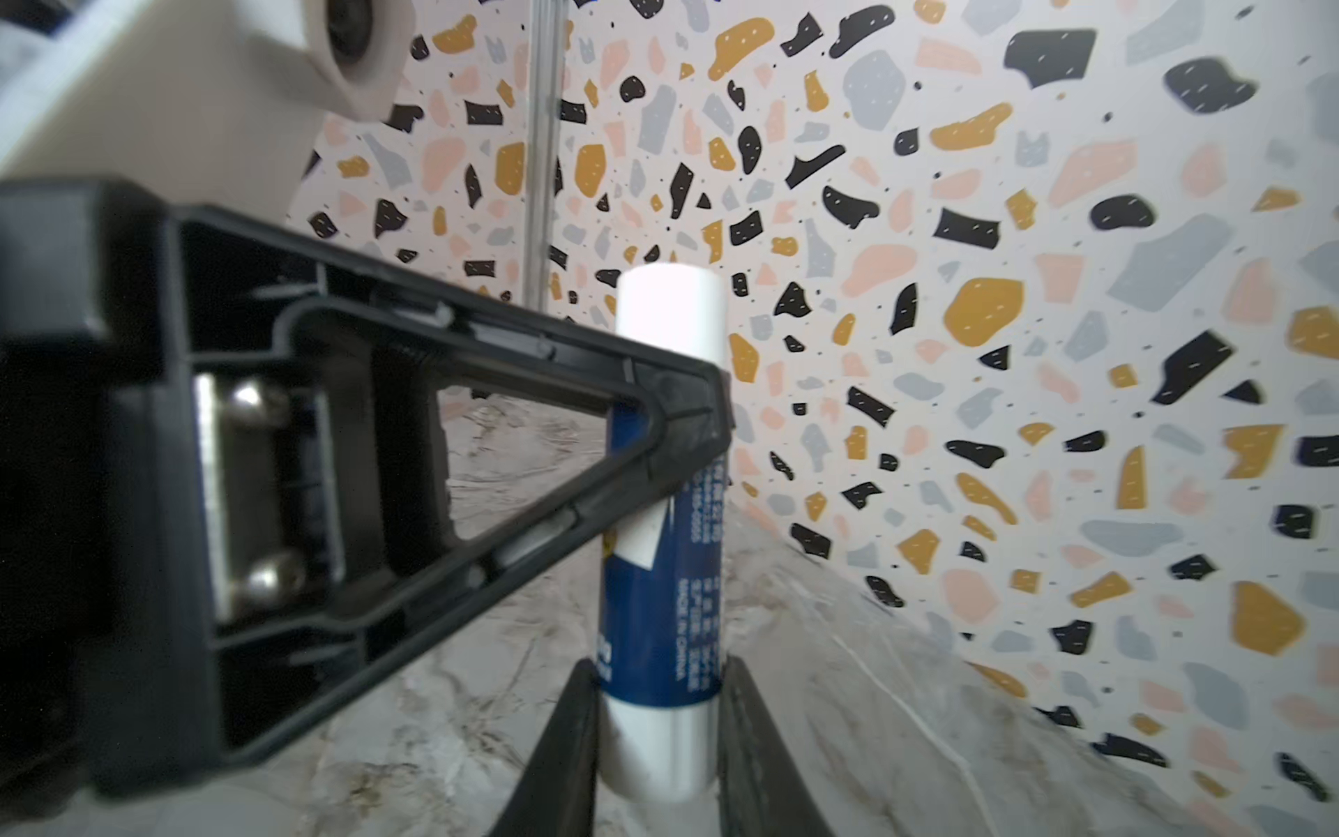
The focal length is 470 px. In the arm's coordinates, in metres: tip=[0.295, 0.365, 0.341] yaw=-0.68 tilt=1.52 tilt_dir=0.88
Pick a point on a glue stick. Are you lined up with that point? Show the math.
Glue stick: pixel (663, 593)
Where the gripper would land if it went straight down: (653, 683)
Error right in the picture: about -0.003 m
Error up in the picture: about 0.000 m
Picture right, in the arm's axes = (cos(yaw), sin(yaw)) = (cos(-0.68), sin(-0.68)) = (0.778, -0.629)
Picture up, in the arm's axes = (-sin(yaw), cos(yaw)) = (0.629, 0.778)
Move = error right * picture right + error up * picture up = -0.003 * (0.778, -0.629) + 0.000 * (0.629, 0.778) = (-0.002, 0.002) m
New position = tip + move = (0.295, 0.365) + (-0.002, 0.002) = (0.293, 0.367) m
Length of the move = sqrt((-0.002)^2 + 0.002^2) = 0.003 m
Lined up (within 0.02 m)? 0.003 < 0.02, so yes
